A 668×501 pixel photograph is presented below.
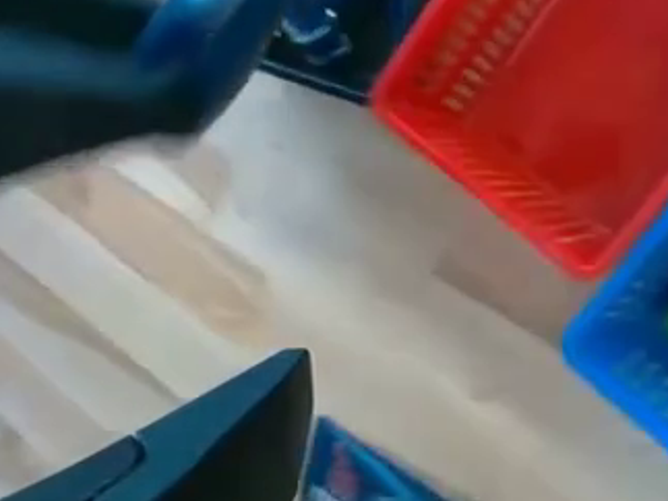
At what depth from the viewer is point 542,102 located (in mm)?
283

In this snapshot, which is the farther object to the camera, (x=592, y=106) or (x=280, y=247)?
(x=280, y=247)

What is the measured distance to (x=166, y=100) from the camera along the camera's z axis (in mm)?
184

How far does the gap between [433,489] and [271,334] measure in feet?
0.371

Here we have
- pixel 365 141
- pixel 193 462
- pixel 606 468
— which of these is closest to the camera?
pixel 193 462

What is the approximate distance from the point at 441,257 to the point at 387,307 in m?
0.036

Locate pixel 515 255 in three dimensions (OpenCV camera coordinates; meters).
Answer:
(0.080, 0.002, 0.287)

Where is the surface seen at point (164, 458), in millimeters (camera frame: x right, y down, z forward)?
(-17, 21, 73)

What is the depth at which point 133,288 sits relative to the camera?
1.336 feet

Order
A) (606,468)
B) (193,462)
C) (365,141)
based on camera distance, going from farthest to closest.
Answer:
(365,141), (606,468), (193,462)

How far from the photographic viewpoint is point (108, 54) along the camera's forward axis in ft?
0.698

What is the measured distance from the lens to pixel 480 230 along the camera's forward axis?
11.68 inches

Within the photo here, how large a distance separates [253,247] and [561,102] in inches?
6.79

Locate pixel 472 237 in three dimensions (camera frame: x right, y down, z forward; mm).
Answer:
(62, -6, 299)

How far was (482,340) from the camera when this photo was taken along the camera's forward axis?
0.294 meters

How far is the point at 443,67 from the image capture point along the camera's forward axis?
0.270 m

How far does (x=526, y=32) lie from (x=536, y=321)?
12.6 centimetres

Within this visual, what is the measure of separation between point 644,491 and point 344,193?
0.628 feet

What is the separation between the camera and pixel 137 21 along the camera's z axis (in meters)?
0.205

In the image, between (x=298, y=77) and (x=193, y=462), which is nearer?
(x=193, y=462)

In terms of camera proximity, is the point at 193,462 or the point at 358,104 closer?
the point at 193,462

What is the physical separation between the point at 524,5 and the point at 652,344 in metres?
0.150

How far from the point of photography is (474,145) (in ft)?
0.939
